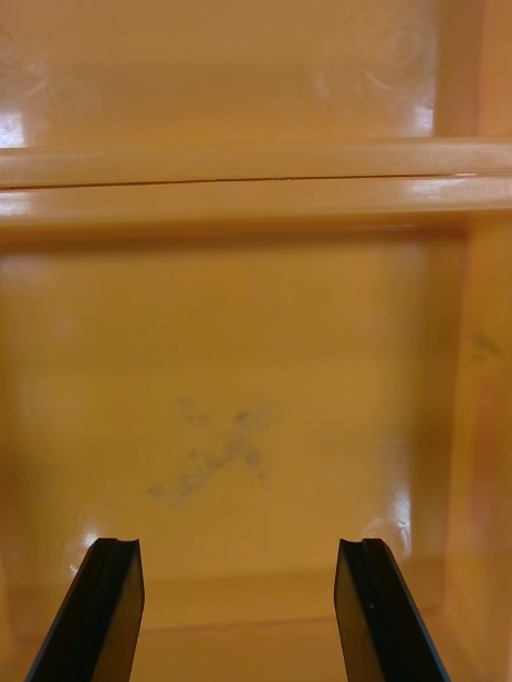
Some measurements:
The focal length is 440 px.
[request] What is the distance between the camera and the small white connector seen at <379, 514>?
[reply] Not found.
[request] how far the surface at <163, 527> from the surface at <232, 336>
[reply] 5.3 in.
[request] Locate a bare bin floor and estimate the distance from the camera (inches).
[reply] <242, 350>, 10.4 in
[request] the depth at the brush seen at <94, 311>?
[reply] No brush in view.
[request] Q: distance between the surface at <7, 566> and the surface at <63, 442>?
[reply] 3.8 in.
